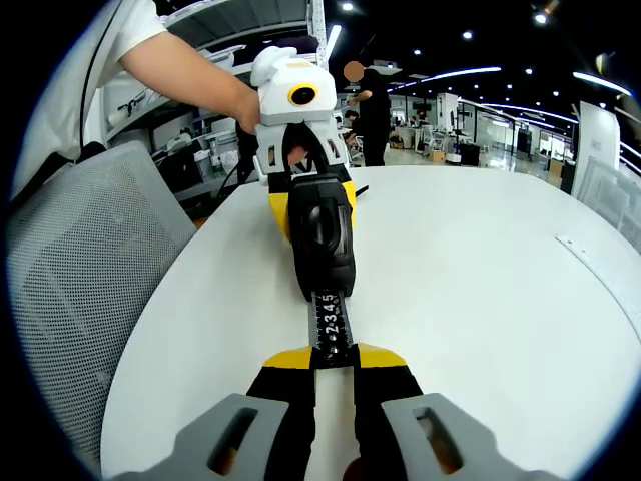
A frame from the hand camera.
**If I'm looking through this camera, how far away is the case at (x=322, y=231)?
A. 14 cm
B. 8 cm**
A.

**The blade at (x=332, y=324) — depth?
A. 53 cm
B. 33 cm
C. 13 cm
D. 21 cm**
C.

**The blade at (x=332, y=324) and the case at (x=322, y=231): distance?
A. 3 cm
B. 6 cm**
B.

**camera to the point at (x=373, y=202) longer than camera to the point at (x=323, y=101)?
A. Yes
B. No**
A.

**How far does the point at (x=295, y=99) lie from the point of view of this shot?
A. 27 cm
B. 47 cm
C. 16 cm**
C.

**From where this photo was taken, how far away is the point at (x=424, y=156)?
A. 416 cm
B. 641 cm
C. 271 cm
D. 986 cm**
A.

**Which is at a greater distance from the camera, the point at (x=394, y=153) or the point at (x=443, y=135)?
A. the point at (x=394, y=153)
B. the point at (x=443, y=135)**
A.

